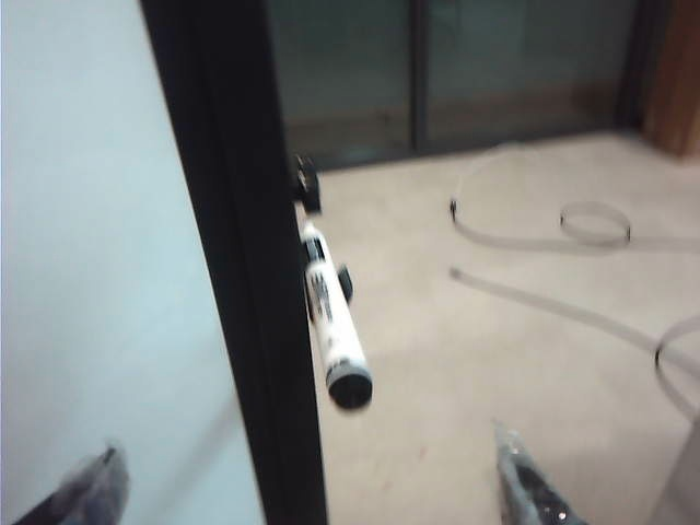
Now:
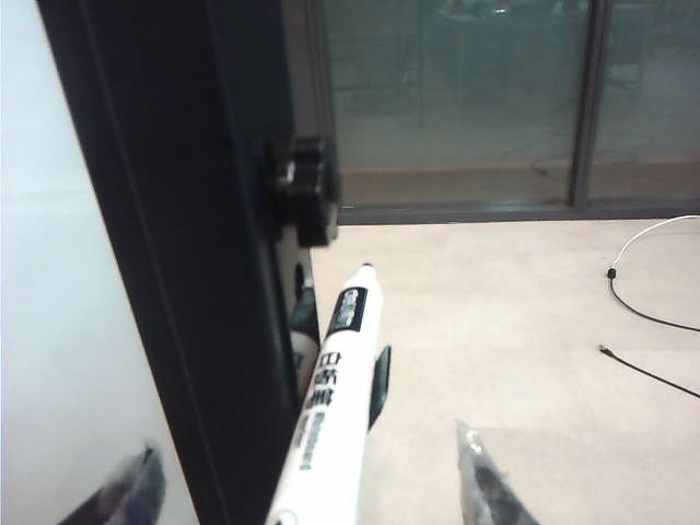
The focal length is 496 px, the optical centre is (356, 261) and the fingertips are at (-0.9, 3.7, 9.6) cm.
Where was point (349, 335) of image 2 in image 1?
[321, 263]
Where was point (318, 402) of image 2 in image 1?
[322, 298]
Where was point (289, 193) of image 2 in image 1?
[304, 187]
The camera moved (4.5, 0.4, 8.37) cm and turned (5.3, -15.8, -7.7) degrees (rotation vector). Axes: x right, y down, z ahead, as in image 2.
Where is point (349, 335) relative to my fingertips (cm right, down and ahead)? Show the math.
In image 1: (321, 263)
Lens distortion: small
Without the rotation = (321, 263) rotated by (-5.3, 15.8, 7.7) degrees = (456, 314)
Shift in x = 456 − 349 = 107 px
Pixels from centre = 456 − 356 = 100 px
Depth = (focal length × move right − pixels from centre × move ahead) / shift = (496 × 4.5 − 100 × 8.37) / 107 = (2232 − 837) / 107 = 1395 / 107 = 13.0 cm
Right of the camera = (x − centre x) × depth / focal length = (349 − 356) × 13.0 / 496 = -0.2 cm
Down from the camera = (y − centre y) × depth / focal length = (335 − 261) × 13.0 / 496 = 1.9 cm
From the fingertips = (right, down, depth) − fingertips = (-0.2, 1.9, 13.0) − (-0.9, 3.7, 9.6) = (0.7, -1.8, 3.4) cm
Is that point where the fingertips would close? no
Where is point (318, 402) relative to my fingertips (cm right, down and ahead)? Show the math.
In image 1: (322, 298)
Lens distortion: small
Without the rotation = (322, 298) rotated by (-5.3, 15.8, 7.7) degrees = (452, 350)
Shift in x = 452 − 318 = 134 px
Pixels from centre = 452 − 356 = 96 px
Depth = (focal length × move right − pixels from centre × move ahead) / shift = (496 × 4.5 − 96 × 8.37) / 134 = (2232 − 803.52) / 134 = 1428.48 / 134 = 10.7 cm
Right of the camera = (x − centre x) × depth / focal length = (318 − 356) × 10.7 / 496 = -0.8 cm
Down from the camera = (y − centre y) × depth / focal length = (402 − 261) × 10.7 / 496 = 3.0 cm
From the fingertips = (right, down, depth) − fingertips = (-0.8, 3.0, 10.7) − (-0.9, 3.7, 9.6) = (0.1, -0.7, 1.1) cm
Is that point where the fingertips would close? maybe
